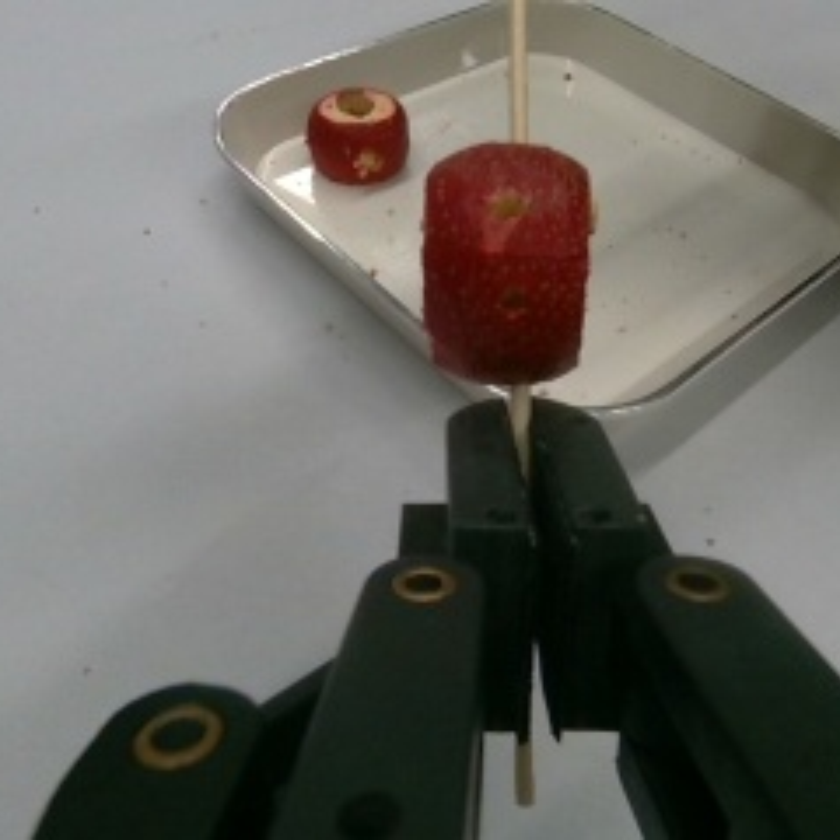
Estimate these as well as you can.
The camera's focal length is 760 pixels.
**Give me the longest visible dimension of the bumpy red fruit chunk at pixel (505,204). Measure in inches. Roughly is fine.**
I'd guess 1 inch.

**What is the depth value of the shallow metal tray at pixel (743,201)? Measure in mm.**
The camera is 226 millimetres from the shallow metal tray at pixel (743,201).

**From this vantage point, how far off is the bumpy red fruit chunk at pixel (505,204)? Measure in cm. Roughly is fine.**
Somewhere near 7 centimetres.

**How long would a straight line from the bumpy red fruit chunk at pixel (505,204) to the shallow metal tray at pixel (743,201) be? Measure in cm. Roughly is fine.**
18 centimetres or so.

